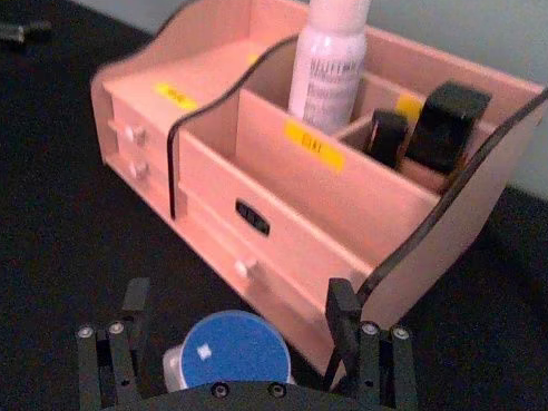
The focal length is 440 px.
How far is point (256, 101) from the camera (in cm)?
31.7
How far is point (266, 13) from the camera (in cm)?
43.1
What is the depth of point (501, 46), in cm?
37.2
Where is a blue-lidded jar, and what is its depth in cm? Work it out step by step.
Location: (228, 352)
Endpoints: (165, 353), (285, 345)
Apparent size = sqrt((285 - 165)^2 + (353 - 345)^2) = 120 px
Physical size: about 6.3 cm
Distance = focal length * physical size / apparent size = 440 * 6.3 / 120 = 23.1 cm
